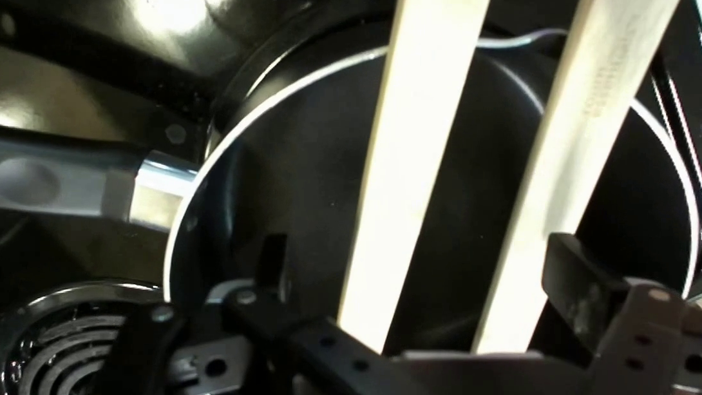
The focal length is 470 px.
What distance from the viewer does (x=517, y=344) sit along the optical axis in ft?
0.657

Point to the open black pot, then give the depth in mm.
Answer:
[170,256], 164 mm

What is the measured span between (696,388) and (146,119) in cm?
25.1

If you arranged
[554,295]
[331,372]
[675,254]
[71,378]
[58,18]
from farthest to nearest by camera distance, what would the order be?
1. [71,378]
2. [58,18]
3. [675,254]
4. [554,295]
5. [331,372]

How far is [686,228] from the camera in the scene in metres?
0.180

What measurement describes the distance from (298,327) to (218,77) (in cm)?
18.3

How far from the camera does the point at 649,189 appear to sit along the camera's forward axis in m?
0.187

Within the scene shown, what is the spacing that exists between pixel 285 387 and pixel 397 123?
3.35 inches

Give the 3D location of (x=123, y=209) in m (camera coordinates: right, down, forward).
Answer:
(-0.087, 0.005, 0.176)

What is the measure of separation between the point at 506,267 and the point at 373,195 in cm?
6.2

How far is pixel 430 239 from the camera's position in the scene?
0.932ft

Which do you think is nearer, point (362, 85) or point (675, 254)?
point (675, 254)

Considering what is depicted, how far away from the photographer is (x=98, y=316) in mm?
285

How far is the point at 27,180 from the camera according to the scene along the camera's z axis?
16.1 cm

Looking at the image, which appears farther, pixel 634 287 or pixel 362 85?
pixel 362 85

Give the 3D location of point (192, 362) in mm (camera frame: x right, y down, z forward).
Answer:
(-37, 38, 107)

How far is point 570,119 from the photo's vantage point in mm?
151

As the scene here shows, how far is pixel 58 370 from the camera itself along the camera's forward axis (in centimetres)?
29.5
